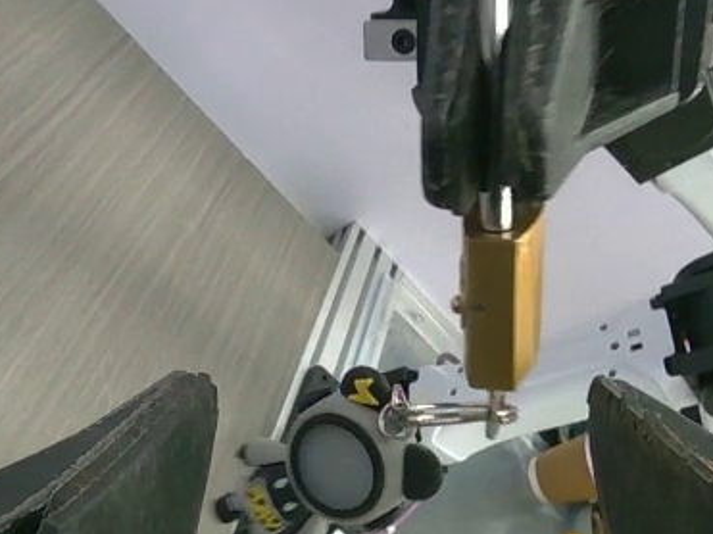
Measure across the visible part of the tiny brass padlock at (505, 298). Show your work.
Actual span ≈ 1.4 cm
Edges: (458, 296), (541, 300)
Apparent span = √((541 - 458)² + (300 - 296)²) = 83 px
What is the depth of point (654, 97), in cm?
14.9
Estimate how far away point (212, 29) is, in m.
0.722
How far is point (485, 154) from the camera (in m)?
0.102
